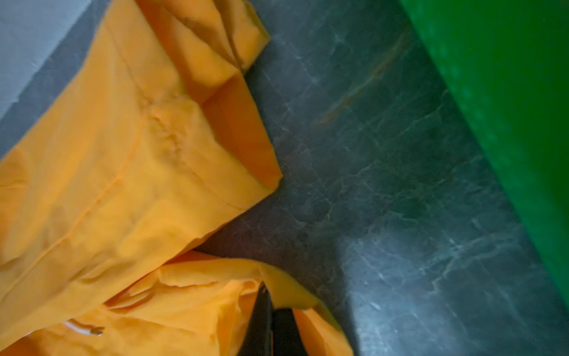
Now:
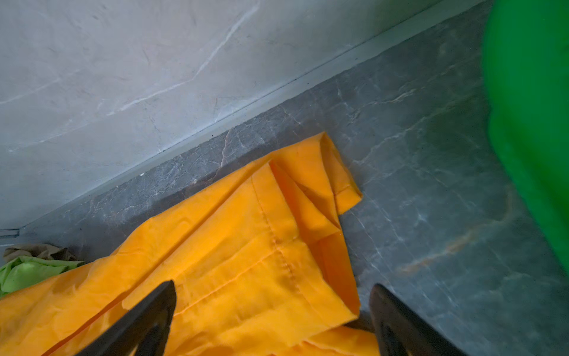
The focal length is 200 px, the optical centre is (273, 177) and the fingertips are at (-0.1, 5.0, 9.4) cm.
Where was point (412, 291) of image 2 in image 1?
[332, 147]
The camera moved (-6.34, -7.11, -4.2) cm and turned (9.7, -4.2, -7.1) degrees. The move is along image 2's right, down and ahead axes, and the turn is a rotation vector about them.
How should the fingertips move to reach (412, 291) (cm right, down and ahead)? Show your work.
Same point in image 1: (332, 147)
Lens distortion: small, but non-square pixels can throw off triangulation
Depth ~ 14.7 cm
Right of the camera ~ 10.3 cm
Down from the camera ~ 7.8 cm
Offset = (right, down, depth) - fingertips = (10.3, 7.8, 14.7) - (-0.1, 5.0, 9.4) = (10.4, 2.8, 5.3) cm
Between the fingers? no
